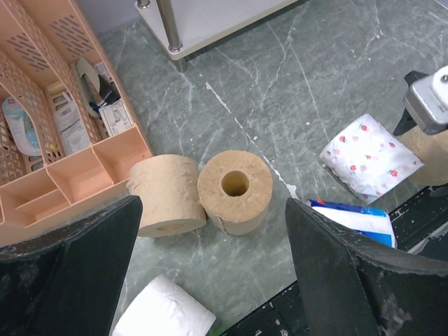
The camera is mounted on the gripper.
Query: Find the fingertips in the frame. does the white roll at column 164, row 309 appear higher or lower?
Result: In the frame, the white roll at column 164, row 309 appears lower than the fingertips.
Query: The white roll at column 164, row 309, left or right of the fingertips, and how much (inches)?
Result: Just about 3.1 inches left.
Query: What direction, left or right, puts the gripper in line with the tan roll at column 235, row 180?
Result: The answer is right.
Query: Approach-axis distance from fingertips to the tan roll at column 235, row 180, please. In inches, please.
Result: It's 7.2 inches.
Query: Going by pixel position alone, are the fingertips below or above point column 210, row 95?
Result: In the 2D image, the fingertips are below point column 210, row 95.
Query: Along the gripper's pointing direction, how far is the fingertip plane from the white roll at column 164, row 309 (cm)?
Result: That'd be 0.6 centimetres.
